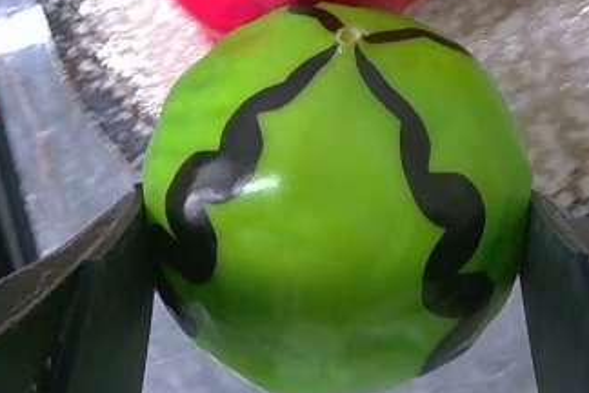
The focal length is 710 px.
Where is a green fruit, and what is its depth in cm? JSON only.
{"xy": [339, 175], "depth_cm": 11.7}
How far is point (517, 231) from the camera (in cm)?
13.4
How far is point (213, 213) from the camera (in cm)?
12.0
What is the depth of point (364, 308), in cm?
12.0
